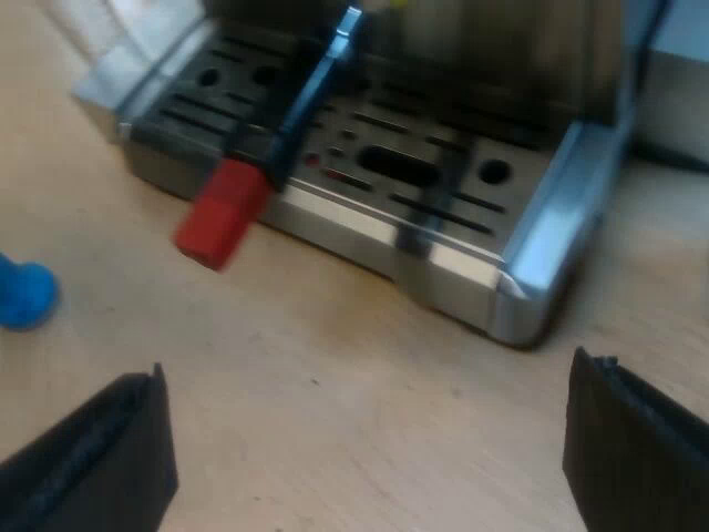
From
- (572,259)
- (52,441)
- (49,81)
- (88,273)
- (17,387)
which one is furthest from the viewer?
(49,81)

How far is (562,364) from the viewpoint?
37.7 centimetres

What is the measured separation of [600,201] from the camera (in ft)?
1.310

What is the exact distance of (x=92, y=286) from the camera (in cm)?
48.0

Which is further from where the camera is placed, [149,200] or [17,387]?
[149,200]

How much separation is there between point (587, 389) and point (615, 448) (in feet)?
0.035

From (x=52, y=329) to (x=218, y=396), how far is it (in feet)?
0.463

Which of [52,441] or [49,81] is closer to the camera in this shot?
[52,441]

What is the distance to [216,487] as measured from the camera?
382mm

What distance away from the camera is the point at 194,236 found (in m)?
0.300

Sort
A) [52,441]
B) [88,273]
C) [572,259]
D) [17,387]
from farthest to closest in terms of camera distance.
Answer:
[88,273] → [17,387] → [572,259] → [52,441]

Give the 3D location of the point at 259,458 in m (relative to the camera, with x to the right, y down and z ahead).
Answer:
(-0.059, 0.102, 0.385)

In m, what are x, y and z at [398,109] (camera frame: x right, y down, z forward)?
(0.022, -0.107, 0.429)

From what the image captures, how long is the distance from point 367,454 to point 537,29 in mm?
252

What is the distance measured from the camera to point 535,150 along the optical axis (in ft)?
1.273

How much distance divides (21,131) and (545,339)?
474 millimetres

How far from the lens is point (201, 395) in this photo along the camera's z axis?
415 mm

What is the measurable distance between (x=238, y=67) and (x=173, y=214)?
4.58 inches

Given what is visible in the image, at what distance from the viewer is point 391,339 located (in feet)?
1.337

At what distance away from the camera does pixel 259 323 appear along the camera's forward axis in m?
0.433

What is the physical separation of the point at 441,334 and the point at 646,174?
0.168 m

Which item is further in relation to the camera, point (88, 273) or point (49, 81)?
point (49, 81)

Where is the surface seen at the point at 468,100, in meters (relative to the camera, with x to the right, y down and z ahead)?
(0.064, -0.110, 0.418)
